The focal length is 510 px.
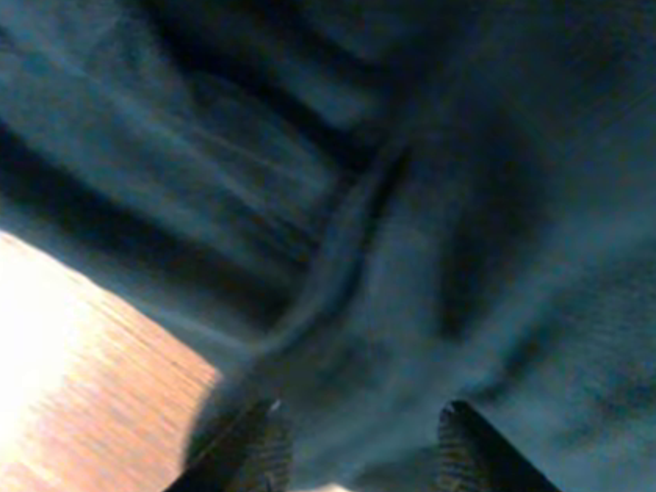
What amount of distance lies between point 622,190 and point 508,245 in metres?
0.03

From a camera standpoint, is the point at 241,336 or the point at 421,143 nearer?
the point at 421,143

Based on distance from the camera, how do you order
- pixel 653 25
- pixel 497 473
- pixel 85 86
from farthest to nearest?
pixel 85 86 → pixel 653 25 → pixel 497 473

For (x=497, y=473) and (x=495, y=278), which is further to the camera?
(x=495, y=278)

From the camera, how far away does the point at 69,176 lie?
154mm

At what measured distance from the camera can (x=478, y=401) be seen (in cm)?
14.2

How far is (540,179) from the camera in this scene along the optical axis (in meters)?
0.11

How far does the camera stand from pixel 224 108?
0.12 meters

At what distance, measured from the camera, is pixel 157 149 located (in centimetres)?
14.3

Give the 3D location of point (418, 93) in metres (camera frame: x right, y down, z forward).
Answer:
(0.021, -0.036, 0.117)

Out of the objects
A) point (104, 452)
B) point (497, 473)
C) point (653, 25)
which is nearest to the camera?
point (497, 473)

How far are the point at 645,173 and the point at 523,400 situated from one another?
69 millimetres

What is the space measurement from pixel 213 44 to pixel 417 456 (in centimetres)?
13.2

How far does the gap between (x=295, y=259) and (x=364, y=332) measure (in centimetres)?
2.8

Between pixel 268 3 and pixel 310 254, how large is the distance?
63 mm

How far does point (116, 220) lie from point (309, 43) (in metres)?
0.08

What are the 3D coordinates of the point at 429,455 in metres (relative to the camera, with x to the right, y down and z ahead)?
(0.032, 0.066, 0.159)

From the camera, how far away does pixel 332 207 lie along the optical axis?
129 millimetres

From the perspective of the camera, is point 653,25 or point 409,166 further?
point 409,166

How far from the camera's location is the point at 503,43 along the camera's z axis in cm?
10.6

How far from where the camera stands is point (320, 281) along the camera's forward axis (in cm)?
14.0

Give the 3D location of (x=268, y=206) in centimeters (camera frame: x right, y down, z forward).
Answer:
(-1.5, -1.0, 13.4)

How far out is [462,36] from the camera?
0.11 meters
